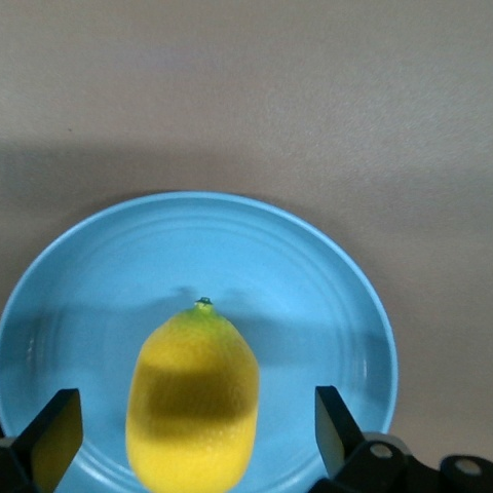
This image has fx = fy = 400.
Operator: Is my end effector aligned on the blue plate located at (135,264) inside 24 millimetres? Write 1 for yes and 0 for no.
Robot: 0
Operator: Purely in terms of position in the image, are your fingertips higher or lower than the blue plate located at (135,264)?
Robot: lower
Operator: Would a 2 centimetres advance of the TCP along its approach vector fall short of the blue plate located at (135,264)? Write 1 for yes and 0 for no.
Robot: 1
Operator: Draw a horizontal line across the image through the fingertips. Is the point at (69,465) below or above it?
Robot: below
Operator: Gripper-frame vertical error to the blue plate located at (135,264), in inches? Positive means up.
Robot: 1.9
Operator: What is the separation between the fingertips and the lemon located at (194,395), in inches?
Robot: 0.5
